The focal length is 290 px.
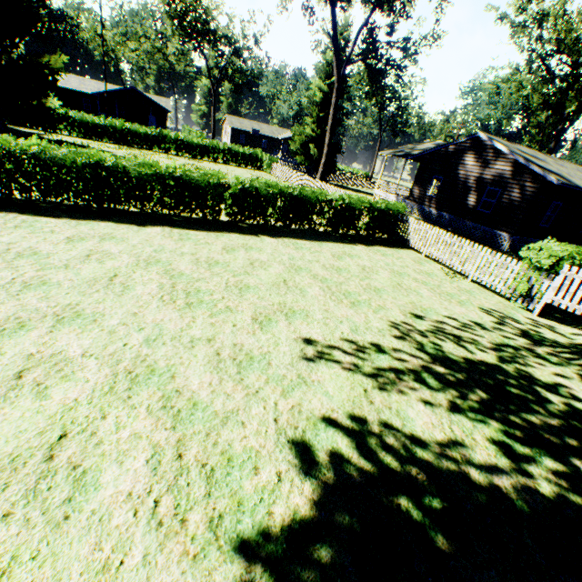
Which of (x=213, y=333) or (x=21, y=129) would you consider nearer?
(x=213, y=333)

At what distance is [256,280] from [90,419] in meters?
4.80

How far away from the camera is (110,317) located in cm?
507

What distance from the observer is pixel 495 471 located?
3.86 meters

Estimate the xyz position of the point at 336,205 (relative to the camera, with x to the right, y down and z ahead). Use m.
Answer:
(2.02, -3.74, 12.81)

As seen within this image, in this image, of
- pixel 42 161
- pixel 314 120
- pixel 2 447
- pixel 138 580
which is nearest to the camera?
pixel 138 580

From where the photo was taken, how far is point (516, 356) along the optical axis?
6.79 m

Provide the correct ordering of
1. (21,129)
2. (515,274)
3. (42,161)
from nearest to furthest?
(42,161) < (515,274) < (21,129)

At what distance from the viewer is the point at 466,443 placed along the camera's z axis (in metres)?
4.18

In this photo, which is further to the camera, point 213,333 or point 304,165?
point 304,165

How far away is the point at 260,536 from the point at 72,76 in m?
72.0

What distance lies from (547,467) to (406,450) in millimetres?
2104

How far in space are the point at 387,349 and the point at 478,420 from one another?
1.87m

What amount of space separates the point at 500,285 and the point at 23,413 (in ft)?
41.5

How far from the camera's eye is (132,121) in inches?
2067

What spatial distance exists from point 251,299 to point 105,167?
718 centimetres

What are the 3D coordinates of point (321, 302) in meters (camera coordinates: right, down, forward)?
(0.76, 0.28, 7.23)

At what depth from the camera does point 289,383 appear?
454 centimetres

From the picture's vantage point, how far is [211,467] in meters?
3.17

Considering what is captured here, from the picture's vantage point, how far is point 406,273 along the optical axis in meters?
10.7

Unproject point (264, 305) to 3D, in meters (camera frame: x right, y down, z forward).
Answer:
(-0.60, 0.32, 6.54)

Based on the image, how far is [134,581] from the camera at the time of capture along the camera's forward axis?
89.9 inches
